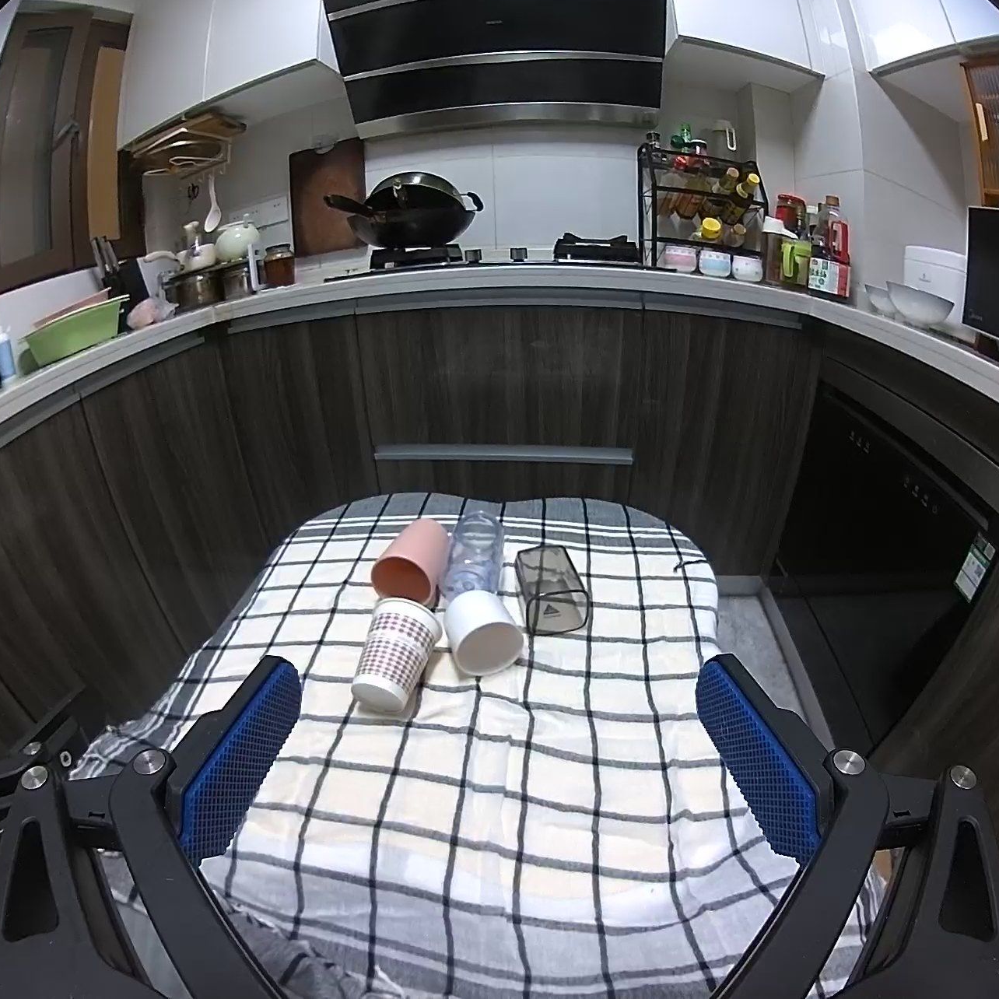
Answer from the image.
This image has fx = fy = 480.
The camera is 36 centimetres above the tabletop.
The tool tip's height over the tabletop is 27 centimetres.
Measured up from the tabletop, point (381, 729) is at 0 centimetres.
